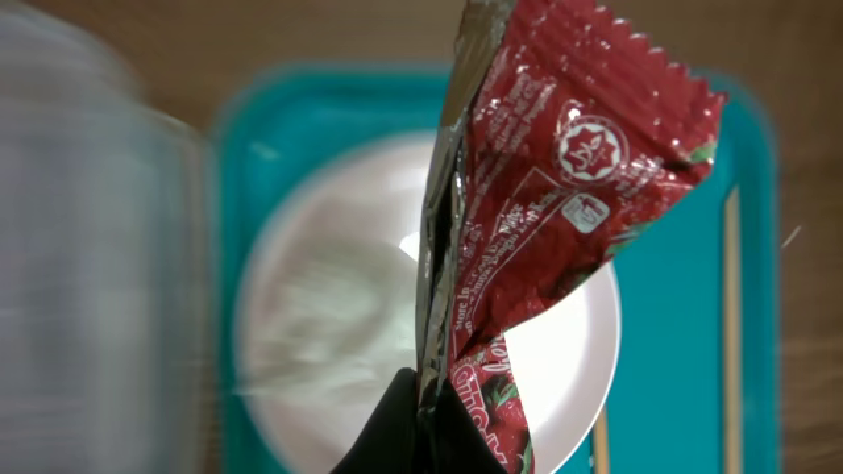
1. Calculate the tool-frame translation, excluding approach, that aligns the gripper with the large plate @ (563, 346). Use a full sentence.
It's 2.9 in right and 3.1 in down in the gripper's frame.
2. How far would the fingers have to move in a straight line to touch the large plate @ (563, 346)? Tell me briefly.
About 6.0 in from the large plate @ (563, 346).
